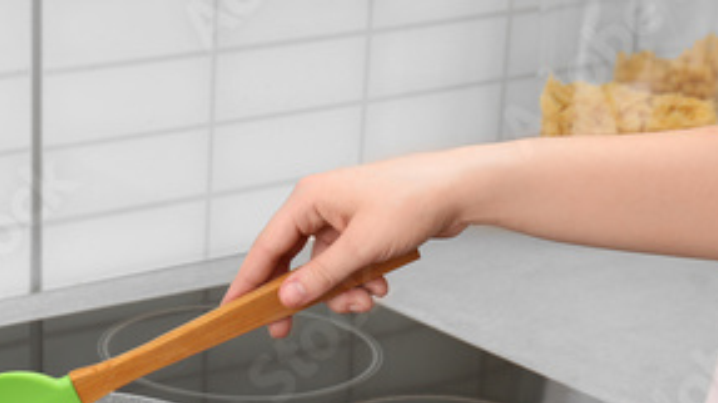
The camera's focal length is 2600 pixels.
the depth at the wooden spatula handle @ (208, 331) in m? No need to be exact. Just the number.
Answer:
1.4
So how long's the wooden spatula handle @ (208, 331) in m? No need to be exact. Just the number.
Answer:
0.2
